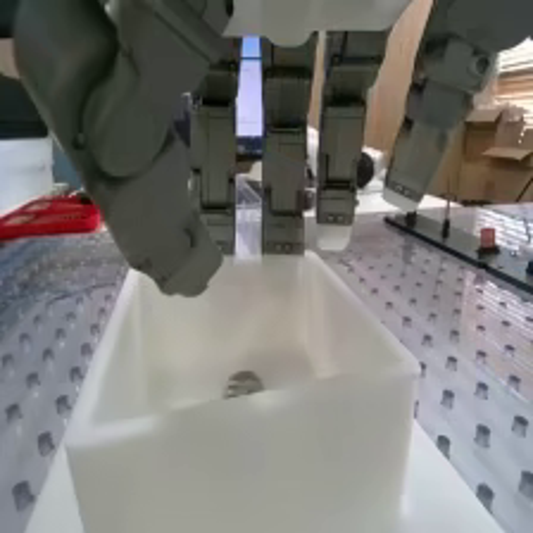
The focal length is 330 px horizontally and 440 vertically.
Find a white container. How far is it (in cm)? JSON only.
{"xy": [255, 465], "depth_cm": 10.2}
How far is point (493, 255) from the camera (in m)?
0.377
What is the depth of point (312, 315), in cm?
19.5
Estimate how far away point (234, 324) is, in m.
0.197
